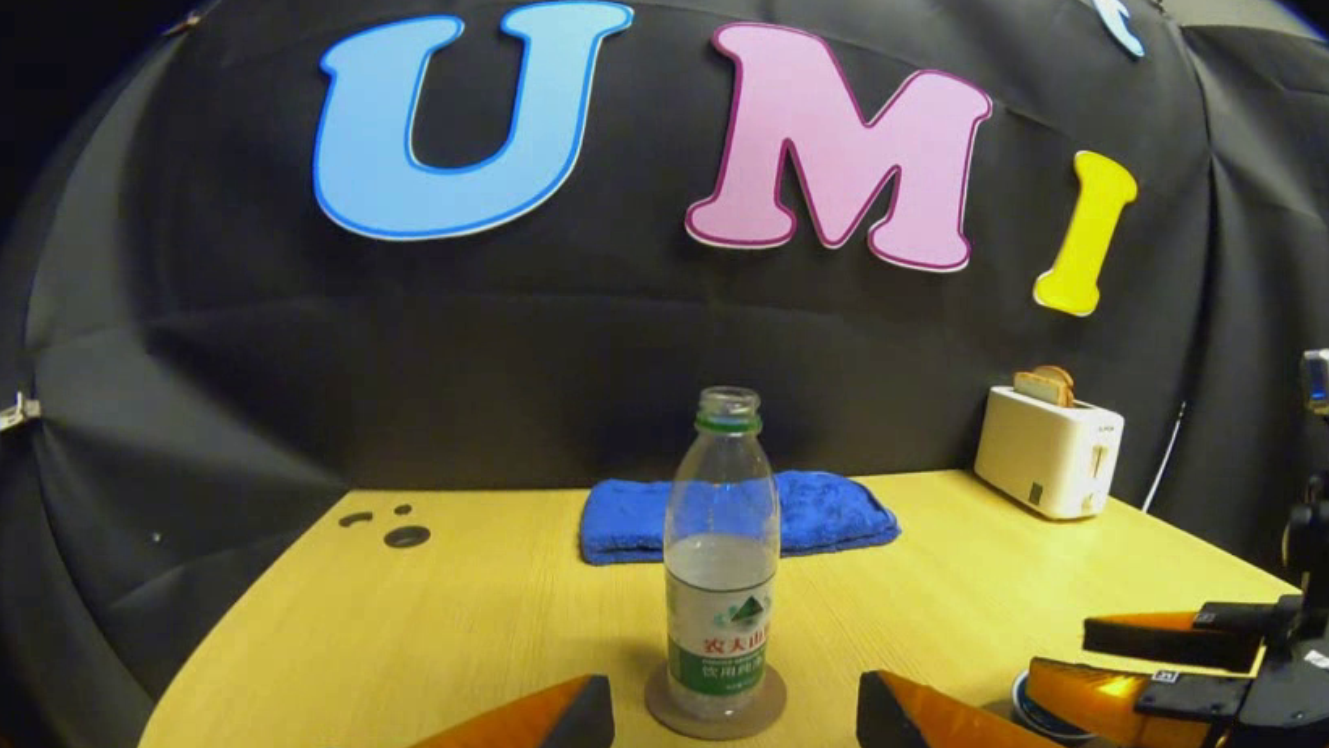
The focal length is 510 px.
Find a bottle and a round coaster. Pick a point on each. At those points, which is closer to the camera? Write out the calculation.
Bottle: pixel (721, 533), depth ≈ 25.6 cm
Round coaster: pixel (750, 719), depth ≈ 31.6 cm
Depths: 25.6 < 31.6
Answer: bottle
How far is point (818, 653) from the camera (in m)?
0.399
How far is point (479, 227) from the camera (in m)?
0.443
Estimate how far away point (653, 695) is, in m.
0.331
